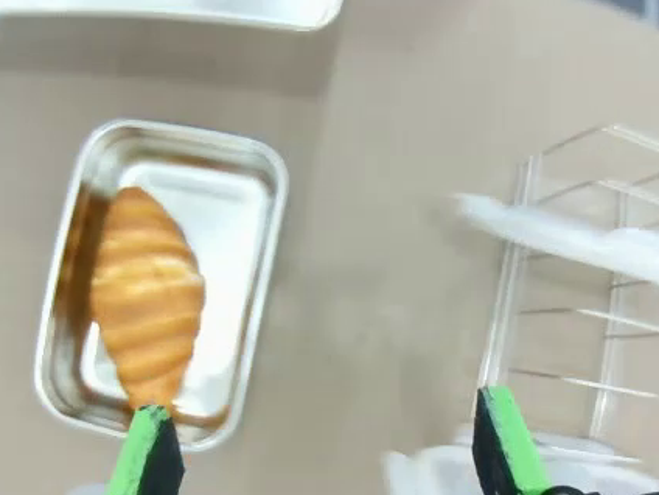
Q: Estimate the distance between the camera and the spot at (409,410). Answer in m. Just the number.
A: 0.353
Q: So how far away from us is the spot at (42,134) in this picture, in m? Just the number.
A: 0.390
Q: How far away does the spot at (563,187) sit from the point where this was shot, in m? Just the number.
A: 0.377
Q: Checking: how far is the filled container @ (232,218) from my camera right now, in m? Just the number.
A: 0.369
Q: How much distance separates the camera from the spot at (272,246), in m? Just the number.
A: 0.365
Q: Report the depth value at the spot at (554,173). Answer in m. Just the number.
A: 0.378
